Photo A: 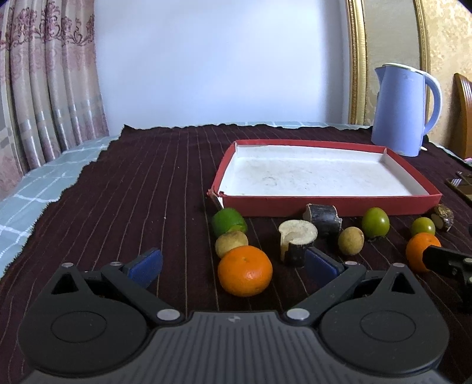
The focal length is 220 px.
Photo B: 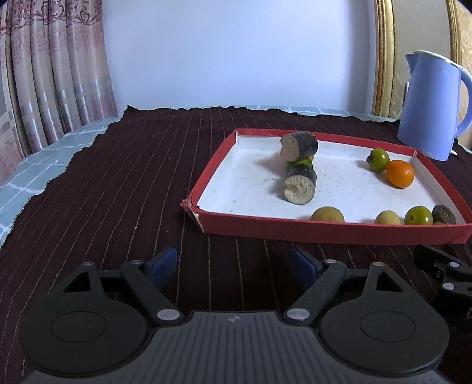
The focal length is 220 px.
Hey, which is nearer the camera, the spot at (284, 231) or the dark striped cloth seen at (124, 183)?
the spot at (284, 231)
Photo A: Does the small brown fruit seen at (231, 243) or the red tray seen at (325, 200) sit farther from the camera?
the red tray
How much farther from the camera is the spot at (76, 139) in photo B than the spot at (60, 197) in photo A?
0.205 metres
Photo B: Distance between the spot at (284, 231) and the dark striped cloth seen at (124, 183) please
0.231 metres
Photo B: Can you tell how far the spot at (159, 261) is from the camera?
0.112 metres
